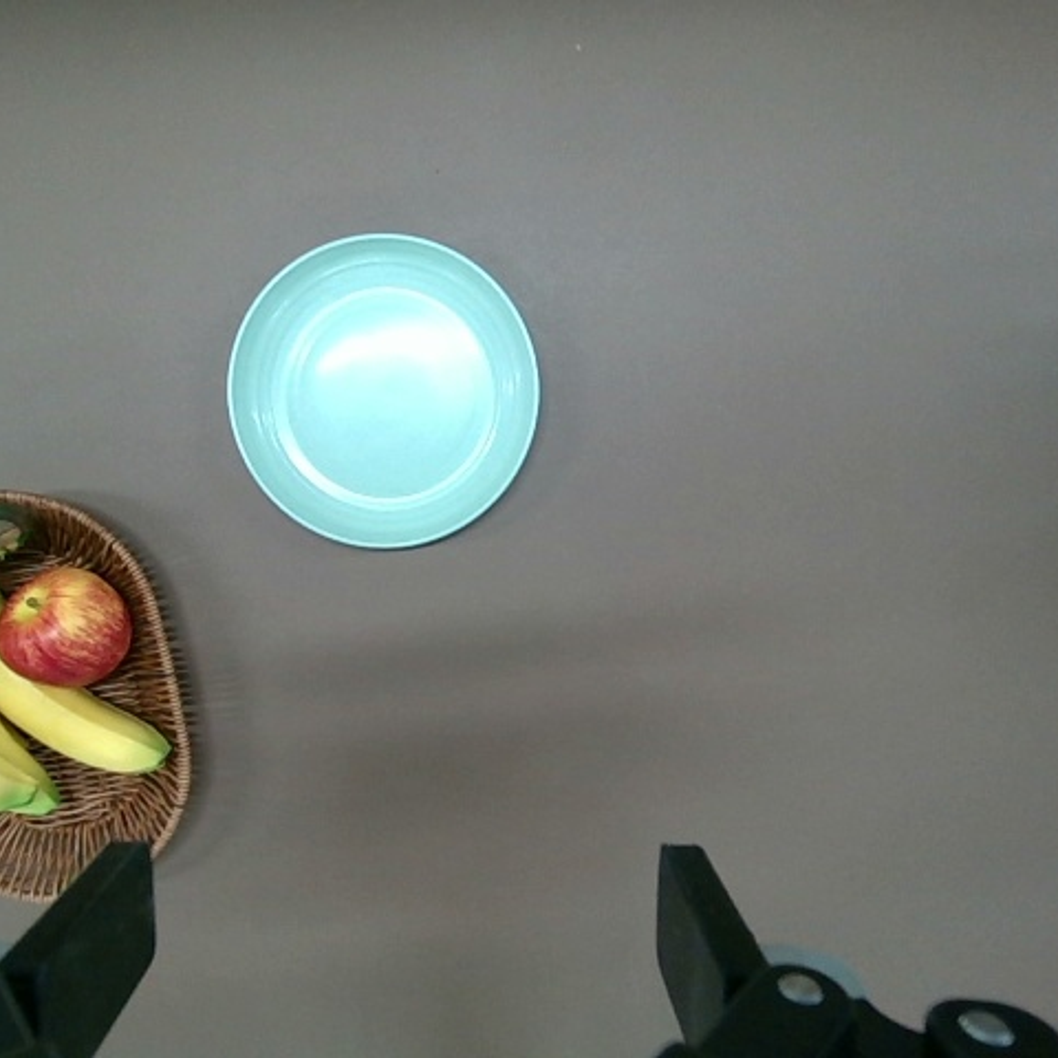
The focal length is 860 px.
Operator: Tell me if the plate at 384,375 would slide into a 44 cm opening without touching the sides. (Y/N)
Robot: Y.
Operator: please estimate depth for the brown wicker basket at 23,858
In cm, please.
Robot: Around 59.2 cm.
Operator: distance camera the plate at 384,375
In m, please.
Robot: Depth: 0.560 m.
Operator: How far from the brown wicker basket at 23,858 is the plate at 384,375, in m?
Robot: That's roughly 0.419 m.
